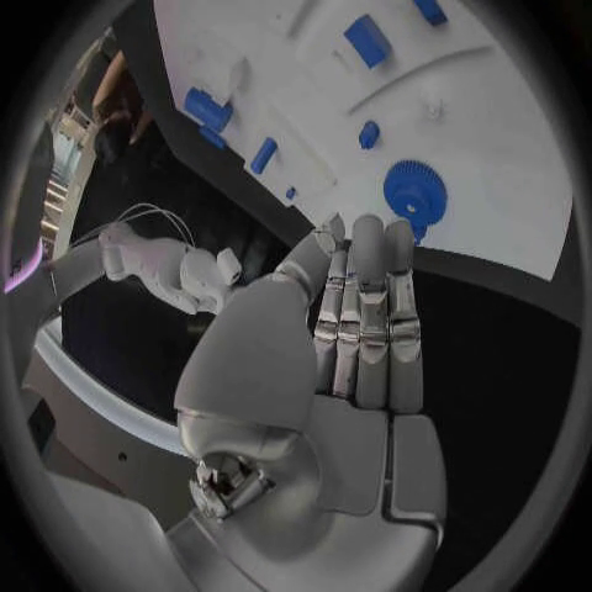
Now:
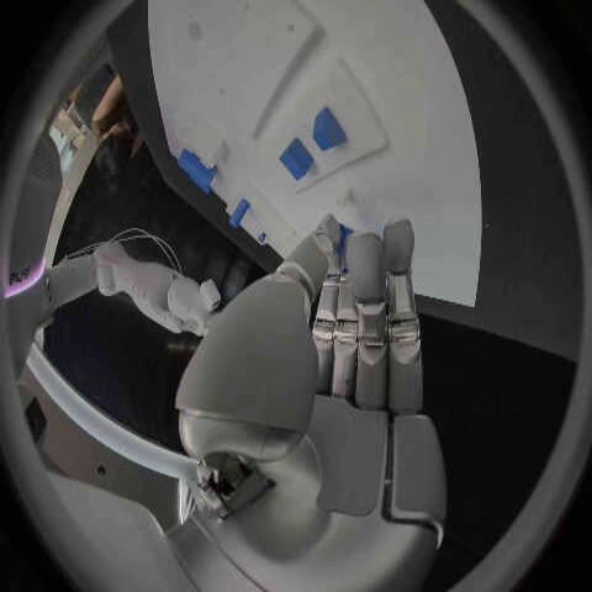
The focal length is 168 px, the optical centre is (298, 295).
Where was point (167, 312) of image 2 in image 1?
[179, 291]
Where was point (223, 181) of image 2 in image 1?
[241, 123]
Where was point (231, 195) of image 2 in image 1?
[251, 139]
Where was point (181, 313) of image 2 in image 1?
[196, 291]
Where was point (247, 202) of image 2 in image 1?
[273, 143]
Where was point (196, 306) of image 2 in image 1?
[213, 281]
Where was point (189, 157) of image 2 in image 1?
[197, 97]
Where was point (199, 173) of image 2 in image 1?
[209, 115]
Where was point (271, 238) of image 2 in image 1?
[303, 192]
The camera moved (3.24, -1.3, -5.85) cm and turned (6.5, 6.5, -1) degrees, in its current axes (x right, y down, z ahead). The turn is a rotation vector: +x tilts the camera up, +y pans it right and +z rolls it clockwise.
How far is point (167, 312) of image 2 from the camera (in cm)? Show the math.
Same point in image 1: (179, 291)
Lens distortion: too large to triangulate
Depth ≈ 34.8 cm
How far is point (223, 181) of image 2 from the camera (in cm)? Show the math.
Same point in image 1: (241, 123)
Lens distortion: too large to triangulate
Depth ≈ 25.0 cm
